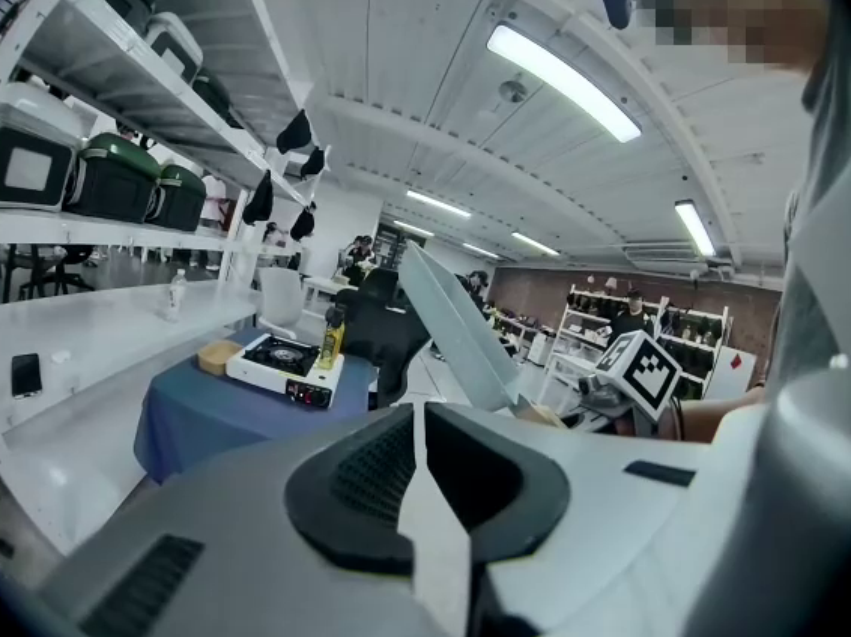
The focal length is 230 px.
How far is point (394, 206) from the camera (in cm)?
460.8
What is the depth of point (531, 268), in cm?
498.1
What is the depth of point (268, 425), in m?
0.459
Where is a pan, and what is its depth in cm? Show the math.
Pixel: (456, 326)
Edges: (412, 248), (508, 408)
Span in the image = √((508 − 412)² + (408 − 248)²) = 187 px
True span ≈ 17.8 cm
Depth = focal length × true span ÷ span in the image = 230 × 17.8 ÷ 187 = 21.9 cm
